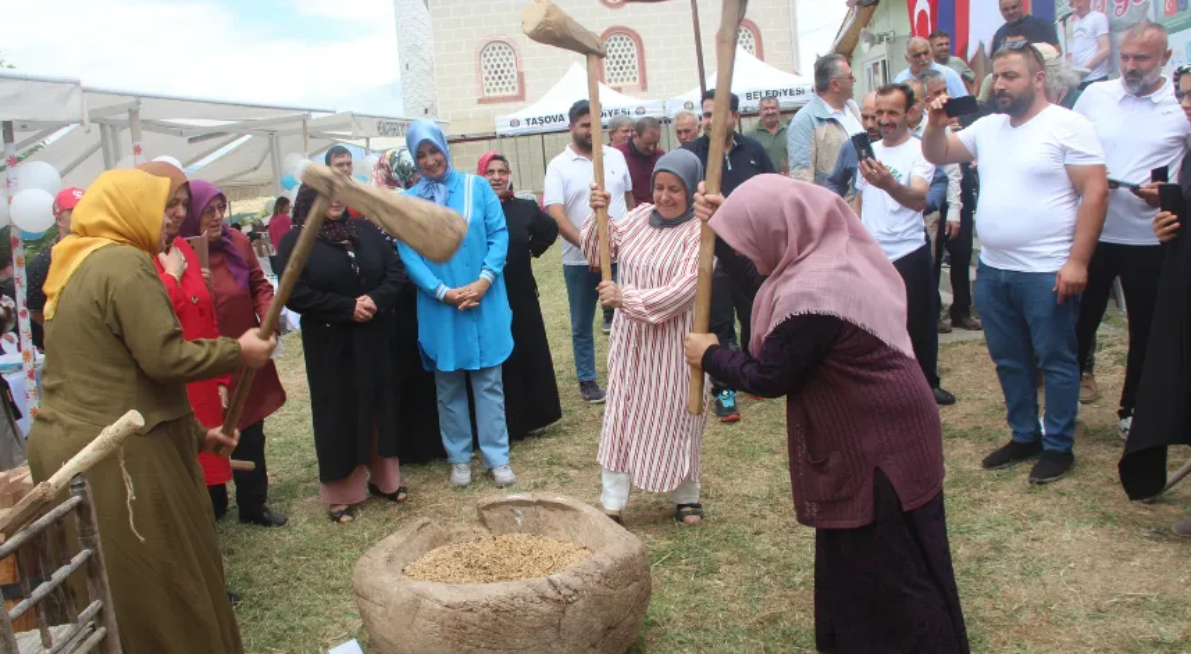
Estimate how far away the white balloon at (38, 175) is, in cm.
659.8
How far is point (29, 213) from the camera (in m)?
6.06
